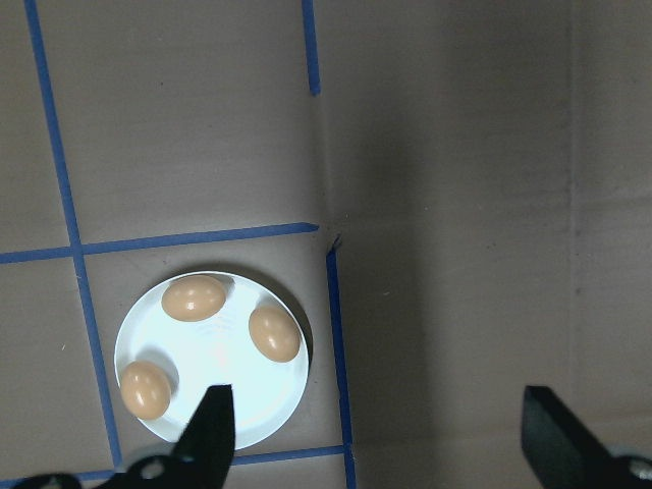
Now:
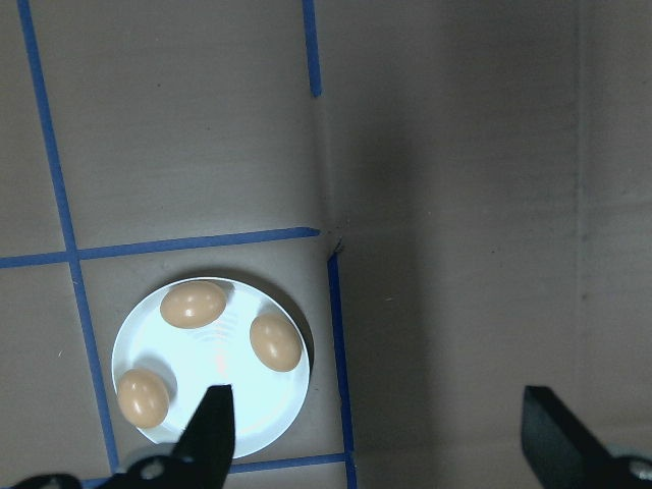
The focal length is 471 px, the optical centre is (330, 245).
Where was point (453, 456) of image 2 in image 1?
[450, 449]
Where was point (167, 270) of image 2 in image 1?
[169, 265]
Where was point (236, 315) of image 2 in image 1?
[236, 309]
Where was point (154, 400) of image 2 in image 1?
[156, 392]
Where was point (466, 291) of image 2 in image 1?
[462, 286]
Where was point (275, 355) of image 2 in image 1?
[274, 346]
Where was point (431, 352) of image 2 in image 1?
[428, 346]
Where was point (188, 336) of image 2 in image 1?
[190, 329]
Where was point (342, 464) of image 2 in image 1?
[341, 456]
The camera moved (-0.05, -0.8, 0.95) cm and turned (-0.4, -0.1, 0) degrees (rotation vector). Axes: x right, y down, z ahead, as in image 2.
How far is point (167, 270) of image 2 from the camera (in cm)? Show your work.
Same point in image 1: (169, 265)
Lens distortion: small
With the camera's turn undone = (169, 265) rotated by (0.4, 0.1, 0) degrees = (170, 262)
Disparity in y = 262 - 270 = -8 px, too small to triangulate
Estimated depth ≈ 43.7 cm
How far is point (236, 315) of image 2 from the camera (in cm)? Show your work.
Same point in image 1: (236, 309)
Lens distortion: small
With the camera's turn undone = (236, 309) rotated by (0.4, 0.1, 0) degrees = (237, 306)
Disparity in y = 306 - 315 = -9 px, too small to triangulate
Estimated depth ≈ 43.9 cm
